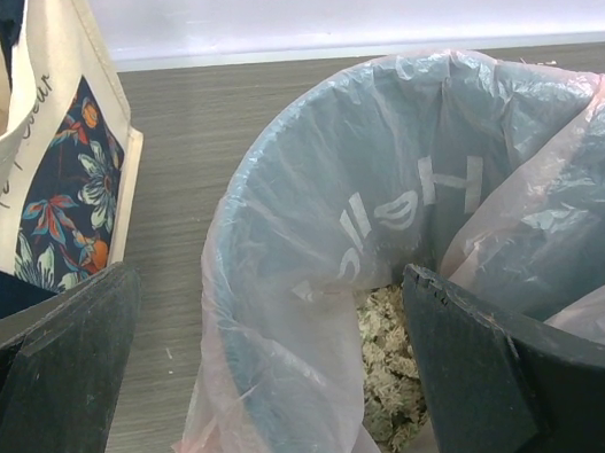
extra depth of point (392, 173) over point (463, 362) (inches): 7.7
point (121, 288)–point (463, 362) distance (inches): 3.7
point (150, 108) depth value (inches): 21.7
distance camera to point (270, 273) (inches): 9.2
